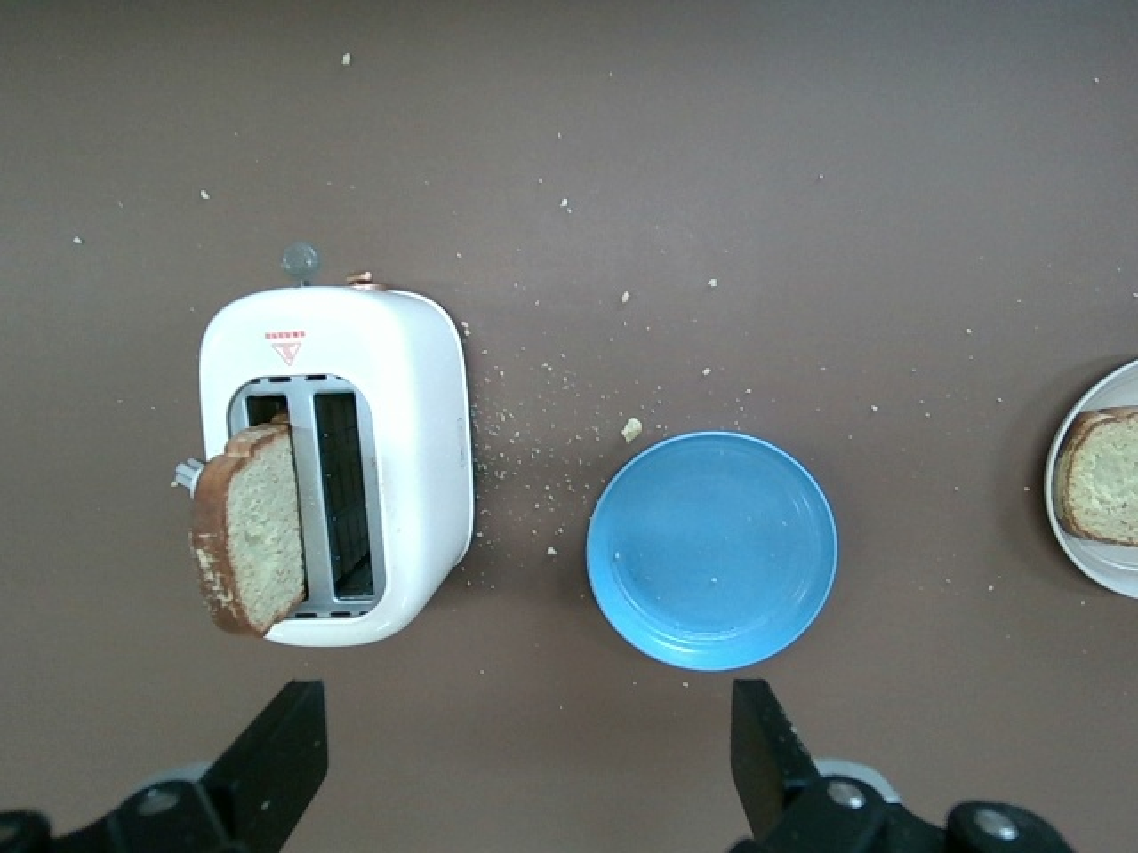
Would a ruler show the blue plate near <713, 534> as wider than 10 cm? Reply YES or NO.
YES
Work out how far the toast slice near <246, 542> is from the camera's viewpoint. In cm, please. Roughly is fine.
36 cm
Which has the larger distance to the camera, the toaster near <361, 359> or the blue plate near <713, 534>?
The blue plate
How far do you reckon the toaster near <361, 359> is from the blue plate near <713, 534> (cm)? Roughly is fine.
31 cm
